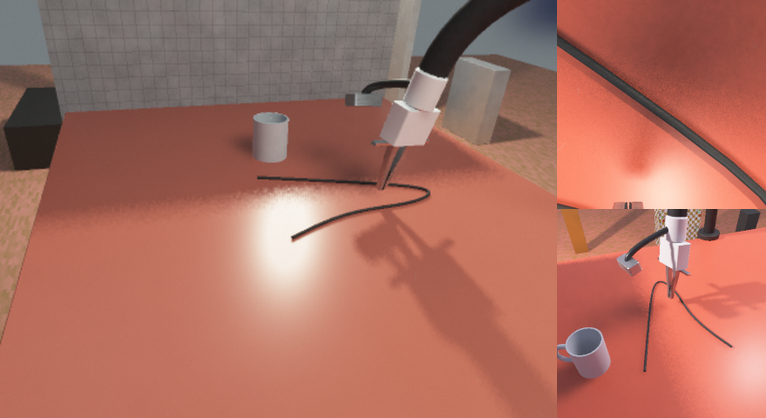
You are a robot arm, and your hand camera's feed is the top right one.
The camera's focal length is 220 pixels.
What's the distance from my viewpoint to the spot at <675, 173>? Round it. The camera is 6in from the spot at <675, 173>.
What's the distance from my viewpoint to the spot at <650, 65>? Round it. The camera is 5in from the spot at <650, 65>.
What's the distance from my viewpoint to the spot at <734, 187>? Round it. The camera is 6in from the spot at <734, 187>.
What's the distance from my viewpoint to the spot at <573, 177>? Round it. The camera is 6in from the spot at <573, 177>.
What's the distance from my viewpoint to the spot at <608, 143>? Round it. The camera is 6in from the spot at <608, 143>.
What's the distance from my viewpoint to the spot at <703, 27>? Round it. The camera is 5in from the spot at <703, 27>.
